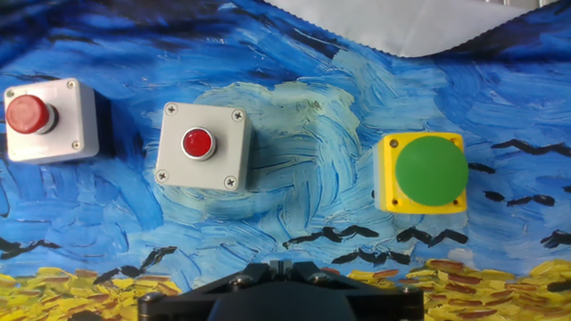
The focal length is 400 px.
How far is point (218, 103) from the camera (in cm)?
44.1
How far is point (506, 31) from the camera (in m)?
0.424
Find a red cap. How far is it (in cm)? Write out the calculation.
Pixel: (27, 112)
Opposite edges: (10, 125), (43, 103)
Size in pixels = sqrt((43 - 10)^2 + (125 - 103)^2) = 40 px
True size ≈ 3.4 cm
Depth = focal length * true size / size in pixels = 400 * 3.4 / 40 = 34.0 cm
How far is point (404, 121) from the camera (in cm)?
43.4
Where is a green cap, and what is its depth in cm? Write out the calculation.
Pixel: (431, 170)
Opposite edges: (395, 171), (467, 171)
Size in pixels = 467 - 395 = 72 px
True size ≈ 6.0 cm
Depth = focal length * true size / size in pixels = 400 * 6.0 / 72 = 33.3 cm
